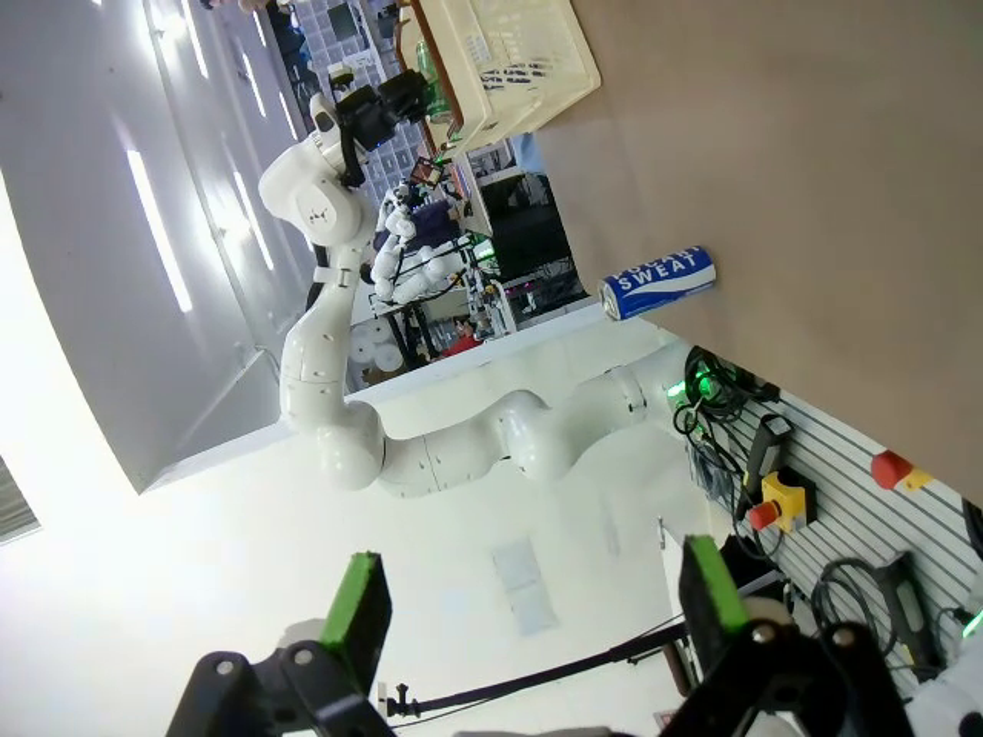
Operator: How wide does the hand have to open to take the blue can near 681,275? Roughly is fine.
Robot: 5 cm
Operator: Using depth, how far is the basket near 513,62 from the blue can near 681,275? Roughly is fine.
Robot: 35 cm
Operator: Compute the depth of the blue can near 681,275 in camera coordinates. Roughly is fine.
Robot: 60 cm
